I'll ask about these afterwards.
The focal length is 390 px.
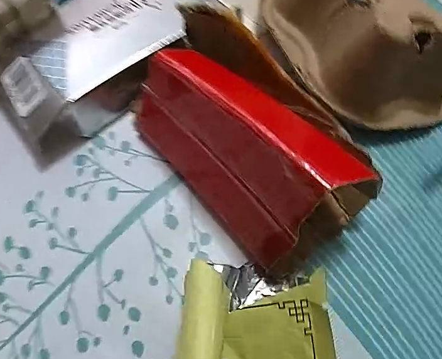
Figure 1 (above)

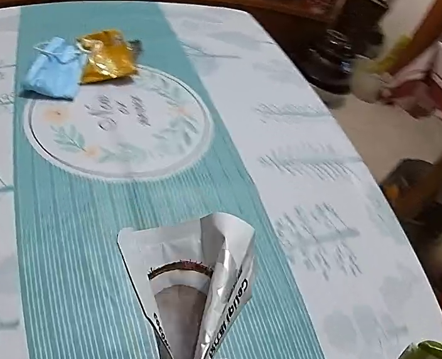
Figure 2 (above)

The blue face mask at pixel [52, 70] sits 394 mm from the camera.
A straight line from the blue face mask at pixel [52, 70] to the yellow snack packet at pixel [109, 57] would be 71 mm long.
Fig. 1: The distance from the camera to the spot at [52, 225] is 115 mm.
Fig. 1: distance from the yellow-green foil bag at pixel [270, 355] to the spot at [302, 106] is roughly 75 mm
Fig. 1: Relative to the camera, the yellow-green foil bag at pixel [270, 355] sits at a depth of 101 mm.
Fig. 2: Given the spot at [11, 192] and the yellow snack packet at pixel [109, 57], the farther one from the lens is the yellow snack packet at pixel [109, 57].
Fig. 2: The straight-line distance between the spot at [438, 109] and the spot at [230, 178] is 898 mm.
